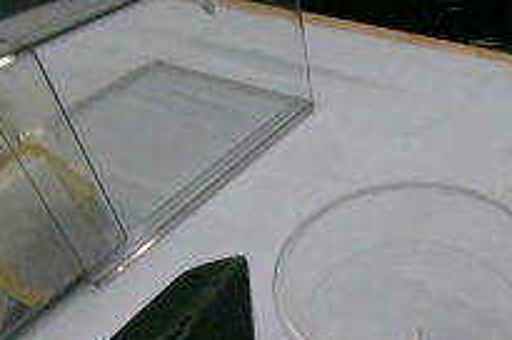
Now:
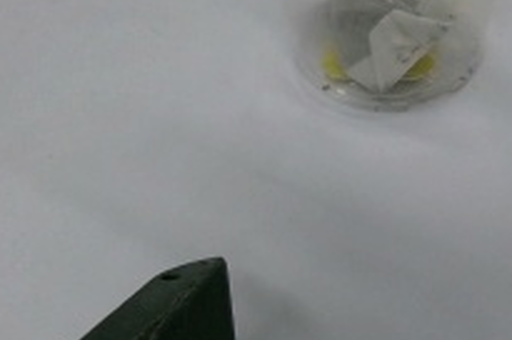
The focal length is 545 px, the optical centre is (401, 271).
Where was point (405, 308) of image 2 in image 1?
out of view
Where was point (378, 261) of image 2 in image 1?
out of view
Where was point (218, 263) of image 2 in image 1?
on the gripper
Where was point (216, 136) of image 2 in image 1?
out of view
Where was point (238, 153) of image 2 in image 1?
out of view
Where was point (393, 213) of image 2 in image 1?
out of view
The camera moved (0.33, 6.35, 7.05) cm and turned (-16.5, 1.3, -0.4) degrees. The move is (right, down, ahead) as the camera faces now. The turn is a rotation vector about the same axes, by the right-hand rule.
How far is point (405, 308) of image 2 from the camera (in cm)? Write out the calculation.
In image 1: out of view, so can't triangulate
Depth by eye ≈ 10.7 cm
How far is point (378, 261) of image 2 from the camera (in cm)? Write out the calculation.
In image 1: out of view, so can't triangulate
Depth by eye ≈ 11.1 cm
